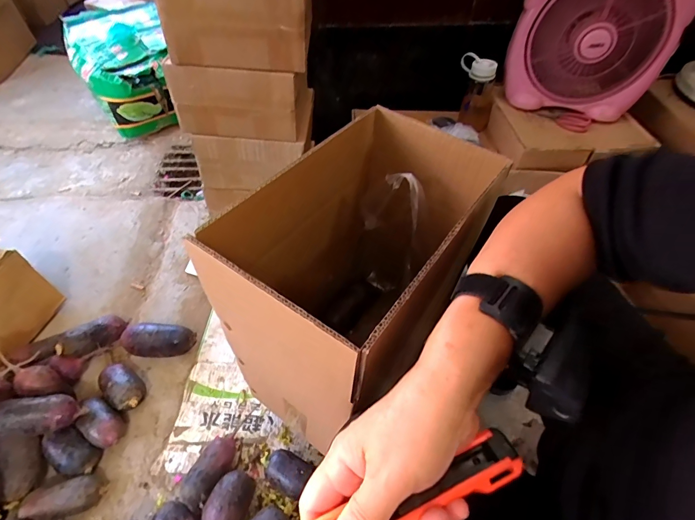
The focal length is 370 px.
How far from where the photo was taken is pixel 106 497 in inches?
25.55

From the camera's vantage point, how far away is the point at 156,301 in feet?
2.933

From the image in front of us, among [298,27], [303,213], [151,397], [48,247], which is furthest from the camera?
[48,247]

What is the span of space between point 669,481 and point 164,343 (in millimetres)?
795

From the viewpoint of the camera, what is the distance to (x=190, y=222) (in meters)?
1.064

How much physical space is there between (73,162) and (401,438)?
61.64 inches

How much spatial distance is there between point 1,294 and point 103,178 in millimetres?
655

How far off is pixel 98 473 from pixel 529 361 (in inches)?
30.40

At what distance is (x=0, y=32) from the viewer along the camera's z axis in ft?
5.234

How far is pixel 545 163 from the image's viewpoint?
0.815m

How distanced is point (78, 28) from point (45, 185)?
625 millimetres

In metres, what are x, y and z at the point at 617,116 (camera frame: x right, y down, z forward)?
(0.627, -0.334, 0.859)

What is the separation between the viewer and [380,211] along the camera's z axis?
547 millimetres

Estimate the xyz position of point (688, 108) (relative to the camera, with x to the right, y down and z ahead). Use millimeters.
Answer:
(808, -359, 879)

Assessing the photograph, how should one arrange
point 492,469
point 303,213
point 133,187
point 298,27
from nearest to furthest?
point 492,469 < point 303,213 < point 298,27 < point 133,187

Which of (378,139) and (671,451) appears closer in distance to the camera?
(671,451)

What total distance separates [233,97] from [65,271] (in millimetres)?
640

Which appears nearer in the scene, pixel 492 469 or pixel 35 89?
pixel 492 469

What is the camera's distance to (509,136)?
0.871m

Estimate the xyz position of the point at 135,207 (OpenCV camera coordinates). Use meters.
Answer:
(-0.637, -0.157, 1.111)

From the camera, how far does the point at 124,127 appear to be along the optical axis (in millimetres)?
1299

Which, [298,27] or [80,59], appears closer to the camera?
[298,27]

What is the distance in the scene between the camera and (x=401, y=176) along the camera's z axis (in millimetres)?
484
